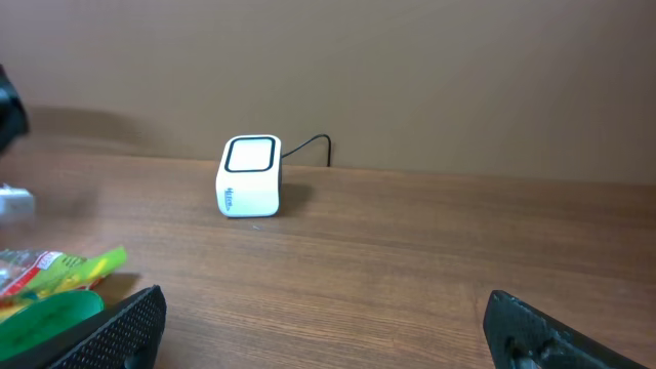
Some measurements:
the spot at pixel column 522, row 202 depth ... 0.501 m
the spot at pixel column 288, row 205 z distance from camera ... 0.515 m
line length the spot at pixel column 627, row 190 to the spot at pixel column 536, row 42 ... 0.283 m
depth excess of the spot at pixel column 304, row 146 over the spot at pixel column 536, row 42 ... 0.153 m
depth of the spot at pixel column 627, row 190 ... 0.528 m
